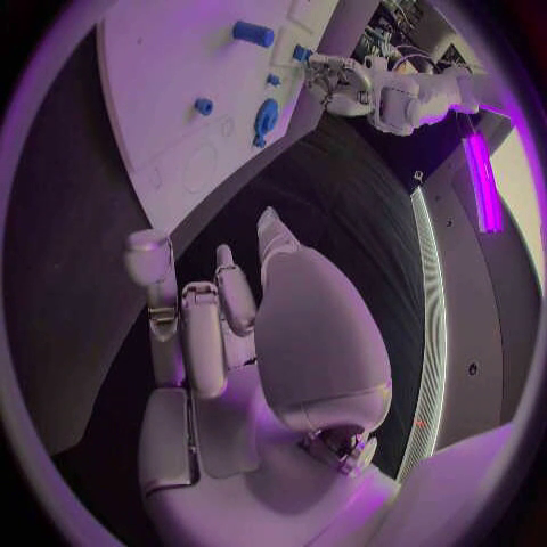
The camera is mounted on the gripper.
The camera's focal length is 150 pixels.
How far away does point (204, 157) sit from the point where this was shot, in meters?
0.178 m.
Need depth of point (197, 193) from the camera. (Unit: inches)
8.3 in.
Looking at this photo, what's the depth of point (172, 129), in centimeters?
10.7 cm.
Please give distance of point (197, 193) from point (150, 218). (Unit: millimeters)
84 mm.
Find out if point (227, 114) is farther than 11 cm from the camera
Yep.
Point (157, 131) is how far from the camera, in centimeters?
9.4 cm.
